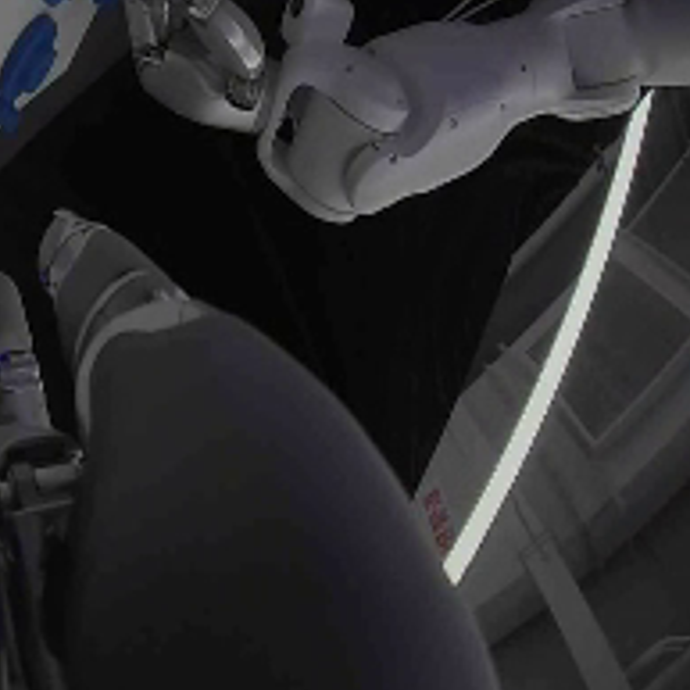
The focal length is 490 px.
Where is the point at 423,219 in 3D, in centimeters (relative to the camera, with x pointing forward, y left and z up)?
(106.3, -17.6, 21.0)

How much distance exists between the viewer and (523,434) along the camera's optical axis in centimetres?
166.2

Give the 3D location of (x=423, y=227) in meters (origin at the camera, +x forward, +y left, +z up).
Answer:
(1.068, -0.176, 0.199)

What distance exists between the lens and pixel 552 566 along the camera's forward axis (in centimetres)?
192.1

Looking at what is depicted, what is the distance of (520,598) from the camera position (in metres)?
2.24

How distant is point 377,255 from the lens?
98.7 cm

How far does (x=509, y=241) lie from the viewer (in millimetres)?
1368

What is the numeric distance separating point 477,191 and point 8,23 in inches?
43.87

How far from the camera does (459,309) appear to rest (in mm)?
1227

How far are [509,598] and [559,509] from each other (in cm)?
41.5

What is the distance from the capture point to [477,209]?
1.21 m

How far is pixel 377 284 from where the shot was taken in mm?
995

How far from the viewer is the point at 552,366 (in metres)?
1.69

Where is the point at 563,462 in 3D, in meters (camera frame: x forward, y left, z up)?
(2.230, -1.037, -0.406)
